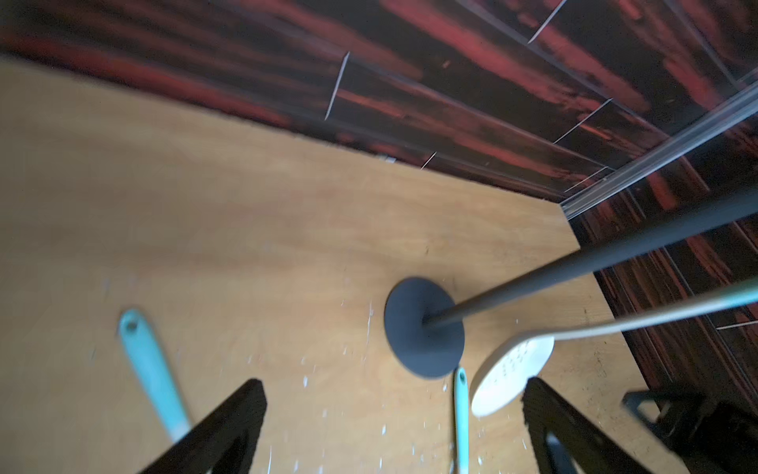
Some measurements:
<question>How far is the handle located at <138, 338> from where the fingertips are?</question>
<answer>About 0.275 metres straight-line.</answer>
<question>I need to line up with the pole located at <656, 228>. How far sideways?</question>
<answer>For the pole located at <656, 228>: 0.175 metres right.</answer>
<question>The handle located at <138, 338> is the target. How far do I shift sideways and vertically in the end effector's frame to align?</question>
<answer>Move the gripper 0.230 metres left and 0.097 metres down.</answer>
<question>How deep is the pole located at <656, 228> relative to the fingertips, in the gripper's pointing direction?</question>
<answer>Around 0.095 metres to go.</answer>
